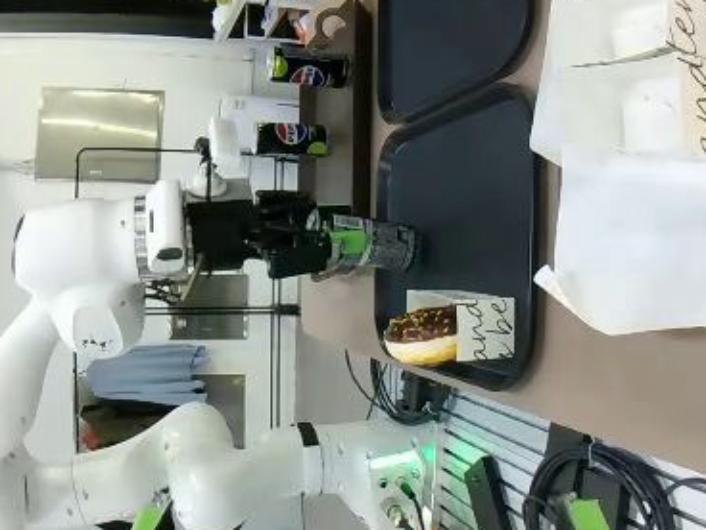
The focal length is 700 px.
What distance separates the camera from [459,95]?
2.224 feet

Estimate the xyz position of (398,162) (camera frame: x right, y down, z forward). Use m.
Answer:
(0.053, -0.122, 0.814)

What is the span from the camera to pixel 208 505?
918mm

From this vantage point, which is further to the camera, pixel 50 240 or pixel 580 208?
pixel 50 240

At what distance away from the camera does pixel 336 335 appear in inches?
39.66

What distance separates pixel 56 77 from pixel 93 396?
1.99 m

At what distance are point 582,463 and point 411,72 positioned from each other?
0.47 m

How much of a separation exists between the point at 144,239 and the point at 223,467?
17.20 inches

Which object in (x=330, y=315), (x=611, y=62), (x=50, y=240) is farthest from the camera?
(x=330, y=315)

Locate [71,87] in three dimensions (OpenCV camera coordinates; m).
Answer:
(-1.746, -1.133, 4.016)

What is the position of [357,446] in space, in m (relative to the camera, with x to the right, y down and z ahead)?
(0.007, 0.274, 1.029)

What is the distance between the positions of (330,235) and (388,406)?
475 mm

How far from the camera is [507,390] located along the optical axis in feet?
1.89

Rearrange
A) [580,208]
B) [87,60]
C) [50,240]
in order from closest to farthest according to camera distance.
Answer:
1. [580,208]
2. [50,240]
3. [87,60]

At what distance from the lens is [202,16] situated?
442.9 centimetres

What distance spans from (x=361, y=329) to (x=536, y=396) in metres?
0.41

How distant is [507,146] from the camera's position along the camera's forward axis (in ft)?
1.93

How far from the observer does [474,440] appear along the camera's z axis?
0.93 m

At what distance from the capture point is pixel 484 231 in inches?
24.54

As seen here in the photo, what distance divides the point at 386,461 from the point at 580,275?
660 millimetres

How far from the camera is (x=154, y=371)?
4048mm

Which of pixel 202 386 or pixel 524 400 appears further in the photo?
pixel 202 386

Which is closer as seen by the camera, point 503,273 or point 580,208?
point 580,208
